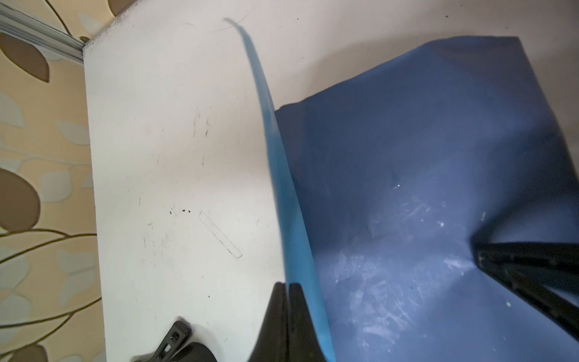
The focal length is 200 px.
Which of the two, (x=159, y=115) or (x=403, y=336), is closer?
(x=403, y=336)

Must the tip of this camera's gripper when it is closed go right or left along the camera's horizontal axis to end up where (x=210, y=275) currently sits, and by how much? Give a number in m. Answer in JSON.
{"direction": "left", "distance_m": 0.114}

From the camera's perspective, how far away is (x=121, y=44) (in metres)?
0.390

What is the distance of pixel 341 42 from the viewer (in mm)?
223

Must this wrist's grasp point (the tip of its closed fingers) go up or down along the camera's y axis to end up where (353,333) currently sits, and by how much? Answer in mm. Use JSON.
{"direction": "down", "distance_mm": 50}

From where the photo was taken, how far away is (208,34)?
0.986 ft

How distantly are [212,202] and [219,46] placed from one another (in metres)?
0.212

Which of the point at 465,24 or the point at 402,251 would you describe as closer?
the point at 402,251

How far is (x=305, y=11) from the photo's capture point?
0.240 meters

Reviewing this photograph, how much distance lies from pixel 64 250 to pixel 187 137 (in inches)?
13.99

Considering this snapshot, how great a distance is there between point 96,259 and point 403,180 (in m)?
0.606

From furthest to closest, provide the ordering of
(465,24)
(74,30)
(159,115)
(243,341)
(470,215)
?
(74,30) → (159,115) → (243,341) → (465,24) → (470,215)

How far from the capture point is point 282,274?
246 millimetres

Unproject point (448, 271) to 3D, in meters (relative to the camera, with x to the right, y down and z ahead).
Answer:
(0.095, 0.051, 0.121)

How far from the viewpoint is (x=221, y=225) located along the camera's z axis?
0.285m

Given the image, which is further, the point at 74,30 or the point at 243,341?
the point at 74,30

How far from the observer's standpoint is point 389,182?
0.426ft

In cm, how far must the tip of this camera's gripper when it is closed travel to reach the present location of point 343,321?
7.8

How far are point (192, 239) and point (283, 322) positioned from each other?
0.279 metres

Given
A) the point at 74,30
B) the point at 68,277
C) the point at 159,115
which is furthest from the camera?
the point at 74,30

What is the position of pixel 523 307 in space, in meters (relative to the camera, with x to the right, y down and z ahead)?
(0.126, 0.064, 0.108)

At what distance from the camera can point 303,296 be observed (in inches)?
3.18

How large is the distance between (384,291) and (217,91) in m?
0.298

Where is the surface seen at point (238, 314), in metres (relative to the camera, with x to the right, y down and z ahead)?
(-0.067, 0.168, 0.270)

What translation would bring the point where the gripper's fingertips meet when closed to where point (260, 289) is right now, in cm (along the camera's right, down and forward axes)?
(-3.7, 8.0, 16.4)

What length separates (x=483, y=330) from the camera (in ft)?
0.373

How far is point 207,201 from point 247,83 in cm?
16.6
